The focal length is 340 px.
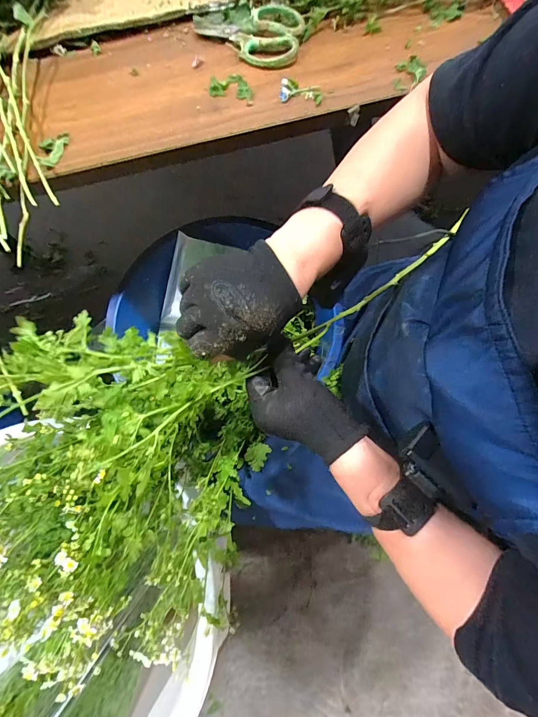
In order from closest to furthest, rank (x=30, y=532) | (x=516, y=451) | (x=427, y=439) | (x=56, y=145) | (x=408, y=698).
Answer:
(x=516, y=451), (x=427, y=439), (x=30, y=532), (x=56, y=145), (x=408, y=698)

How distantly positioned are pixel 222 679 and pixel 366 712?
392 millimetres

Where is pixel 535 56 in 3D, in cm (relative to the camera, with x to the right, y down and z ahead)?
(16.9, -19.2, 20.9)

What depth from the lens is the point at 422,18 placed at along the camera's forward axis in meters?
0.485

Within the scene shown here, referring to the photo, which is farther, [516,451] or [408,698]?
[408,698]

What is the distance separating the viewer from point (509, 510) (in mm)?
208

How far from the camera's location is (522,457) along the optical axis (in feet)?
0.616

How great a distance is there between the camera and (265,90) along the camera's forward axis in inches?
18.52

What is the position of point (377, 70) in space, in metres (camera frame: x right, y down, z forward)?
(0.155, -0.413, 0.470)

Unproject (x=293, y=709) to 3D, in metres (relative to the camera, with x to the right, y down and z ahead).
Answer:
(0.065, 0.937, 0.932)

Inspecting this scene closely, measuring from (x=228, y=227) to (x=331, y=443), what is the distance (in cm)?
57.4

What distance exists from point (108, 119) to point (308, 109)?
0.281 meters

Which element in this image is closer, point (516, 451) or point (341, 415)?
point (516, 451)

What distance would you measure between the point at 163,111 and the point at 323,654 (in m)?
1.307

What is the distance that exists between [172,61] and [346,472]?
2.026 feet

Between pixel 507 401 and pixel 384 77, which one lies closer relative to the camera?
pixel 507 401

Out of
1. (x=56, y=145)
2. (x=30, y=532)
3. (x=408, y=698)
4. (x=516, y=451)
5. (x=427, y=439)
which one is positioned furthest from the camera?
(x=408, y=698)

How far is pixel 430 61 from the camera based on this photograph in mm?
467

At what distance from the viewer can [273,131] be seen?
46.3cm

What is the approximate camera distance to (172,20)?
50.0cm

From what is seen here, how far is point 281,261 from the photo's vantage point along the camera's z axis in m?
0.284

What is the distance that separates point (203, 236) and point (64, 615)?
0.667m

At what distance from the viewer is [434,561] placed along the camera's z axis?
0.281 meters
